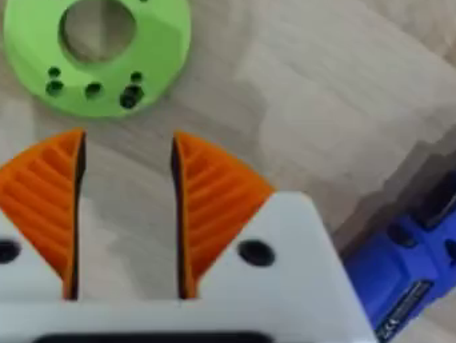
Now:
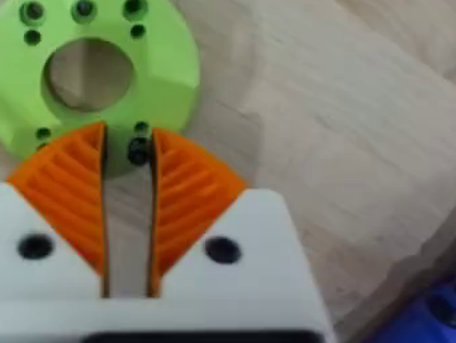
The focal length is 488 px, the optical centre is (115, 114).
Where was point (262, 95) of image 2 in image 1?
[243, 44]
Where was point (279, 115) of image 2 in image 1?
[258, 62]
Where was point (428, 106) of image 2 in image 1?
[388, 56]
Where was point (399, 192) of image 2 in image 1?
[364, 134]
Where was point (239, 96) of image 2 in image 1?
[224, 45]
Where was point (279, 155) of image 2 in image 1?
[259, 98]
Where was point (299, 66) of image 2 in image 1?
[275, 18]
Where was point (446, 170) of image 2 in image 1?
[405, 114]
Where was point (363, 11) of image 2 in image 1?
out of view
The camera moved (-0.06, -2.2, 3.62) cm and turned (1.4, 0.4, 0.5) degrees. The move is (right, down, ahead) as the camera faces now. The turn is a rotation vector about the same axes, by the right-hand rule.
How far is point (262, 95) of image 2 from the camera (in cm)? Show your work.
Same point in image 1: (243, 44)
Lens distortion: small
Without the rotation = (243, 44) rotated by (-1.4, -0.4, -0.5) degrees = (238, 55)
Disparity in y = 55 − 95 = -40 px
Pixels from centre = 55 − 114 = -59 px
Depth = (focal length × move down − pixels from centre × move ahead) / disparity = (488 × (-2.2) − (-59) × 3.62) / (-40) = (-1073.6 − (-213.58)) / (-40) = -860.02 / (-40) = 21.5 cm
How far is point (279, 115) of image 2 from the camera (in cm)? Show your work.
Same point in image 1: (258, 62)
Lens distortion: small
Without the rotation = (258, 62) rotated by (-1.4, -0.4, -0.5) degrees = (254, 73)
Disparity in y = 73 − 115 = -42 px
Pixels from centre = 73 − 114 = -41 px
Depth = (focal length × move down − pixels from centre × move ahead) / disparity = (488 × (-2.2) − (-41) × 3.62) / (-42) = (-1073.6 − (-148.42)) / (-42) = -925.18 / (-42) = 22.0 cm
